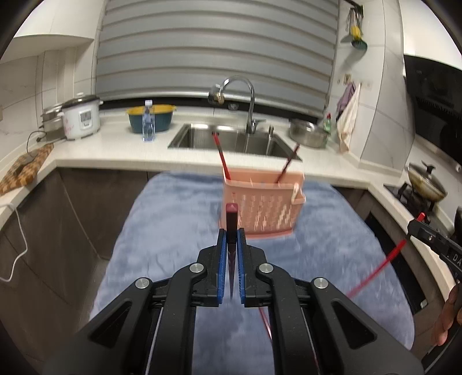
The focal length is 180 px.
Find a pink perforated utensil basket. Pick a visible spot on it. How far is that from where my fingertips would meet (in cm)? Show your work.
Where the fingertips would meet: pixel (231, 233), depth: about 13.1 cm
Pink perforated utensil basket: pixel (268, 206), depth: about 35.8 cm
Ahead = object depth - fingertip depth = 35.8 - 13.1 = 22.7 cm
Right of the fingertips: about 7.6 cm
Down from the fingertips: about 0.4 cm
Distance = sqrt(ahead^2 + right^2 + down^2) = sqrt(22.7^2 + 7.6^2 + 0.4^2) = 23.9 cm
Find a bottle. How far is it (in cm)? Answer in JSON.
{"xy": [148, 117], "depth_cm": 66.4}
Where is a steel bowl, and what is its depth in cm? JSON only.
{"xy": [305, 133], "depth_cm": 91.0}
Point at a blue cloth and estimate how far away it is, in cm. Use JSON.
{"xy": [172, 220], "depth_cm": 41.8}
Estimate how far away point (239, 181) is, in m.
0.39
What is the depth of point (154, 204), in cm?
46.2
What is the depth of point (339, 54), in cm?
81.0
